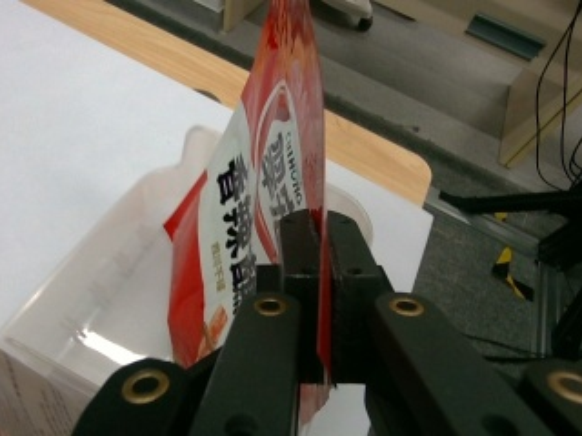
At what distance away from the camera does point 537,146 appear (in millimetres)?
1312

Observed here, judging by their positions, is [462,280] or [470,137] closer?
[462,280]

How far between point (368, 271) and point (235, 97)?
1.240 ft

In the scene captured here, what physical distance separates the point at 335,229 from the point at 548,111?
56.24 inches

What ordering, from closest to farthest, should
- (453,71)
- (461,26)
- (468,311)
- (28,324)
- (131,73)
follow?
(28,324)
(131,73)
(468,311)
(461,26)
(453,71)

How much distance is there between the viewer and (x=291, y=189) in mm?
108

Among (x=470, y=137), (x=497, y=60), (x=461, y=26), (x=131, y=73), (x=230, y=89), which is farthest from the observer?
(x=497, y=60)

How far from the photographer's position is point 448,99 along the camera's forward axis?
5.219 feet

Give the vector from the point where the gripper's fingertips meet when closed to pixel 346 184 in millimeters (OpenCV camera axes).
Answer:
(45, -37, 248)

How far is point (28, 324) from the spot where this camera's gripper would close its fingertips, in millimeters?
173

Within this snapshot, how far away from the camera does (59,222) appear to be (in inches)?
10.81

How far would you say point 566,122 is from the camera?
1348 millimetres

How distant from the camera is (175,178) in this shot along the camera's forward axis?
0.856 feet

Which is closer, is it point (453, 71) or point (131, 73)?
point (131, 73)

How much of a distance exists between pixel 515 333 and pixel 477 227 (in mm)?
324

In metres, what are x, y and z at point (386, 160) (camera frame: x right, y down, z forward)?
(0.100, -0.061, 0.420)

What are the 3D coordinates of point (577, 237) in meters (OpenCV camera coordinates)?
(0.790, 0.052, 1.106)

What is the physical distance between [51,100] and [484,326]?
110.3 cm

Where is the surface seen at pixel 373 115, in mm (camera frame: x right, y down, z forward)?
(295, -369, 1425)

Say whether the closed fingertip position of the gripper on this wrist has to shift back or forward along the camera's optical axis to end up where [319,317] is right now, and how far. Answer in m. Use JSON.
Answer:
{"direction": "back", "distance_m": 0.034}

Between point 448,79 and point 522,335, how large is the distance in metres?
1.08

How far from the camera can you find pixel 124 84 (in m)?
0.37

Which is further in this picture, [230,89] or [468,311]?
[468,311]

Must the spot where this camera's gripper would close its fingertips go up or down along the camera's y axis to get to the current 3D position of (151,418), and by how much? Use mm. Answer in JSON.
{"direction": "down", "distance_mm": 19}

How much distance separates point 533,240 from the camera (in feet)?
4.07

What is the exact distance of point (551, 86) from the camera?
47.16 inches

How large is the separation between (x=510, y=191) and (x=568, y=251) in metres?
0.28
